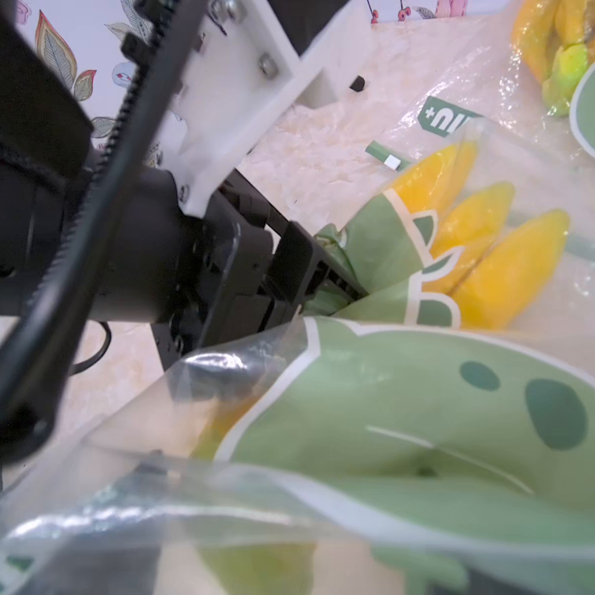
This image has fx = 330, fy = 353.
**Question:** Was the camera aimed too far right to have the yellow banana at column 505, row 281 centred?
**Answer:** No

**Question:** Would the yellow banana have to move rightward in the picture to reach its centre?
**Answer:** No

